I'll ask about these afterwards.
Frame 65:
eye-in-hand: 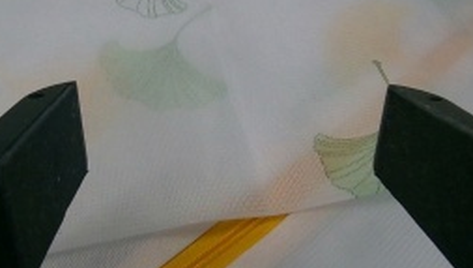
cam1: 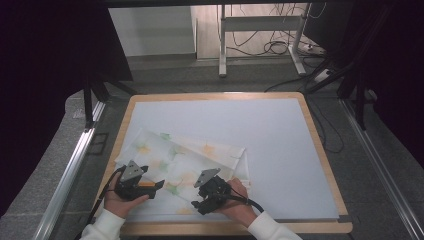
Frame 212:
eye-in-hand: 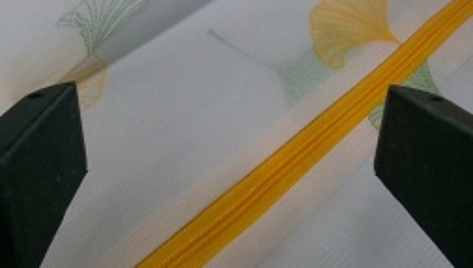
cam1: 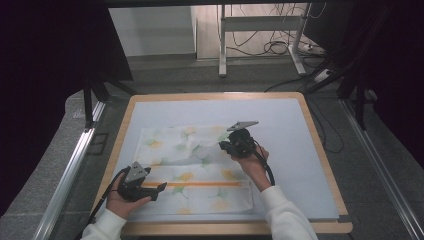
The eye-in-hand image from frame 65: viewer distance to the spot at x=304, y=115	16 centimeters
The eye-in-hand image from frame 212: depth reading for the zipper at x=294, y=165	13 centimeters
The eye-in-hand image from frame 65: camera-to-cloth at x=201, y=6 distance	18 centimeters
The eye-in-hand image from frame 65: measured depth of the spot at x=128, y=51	17 centimeters
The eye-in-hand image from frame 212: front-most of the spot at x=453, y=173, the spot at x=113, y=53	the spot at x=453, y=173
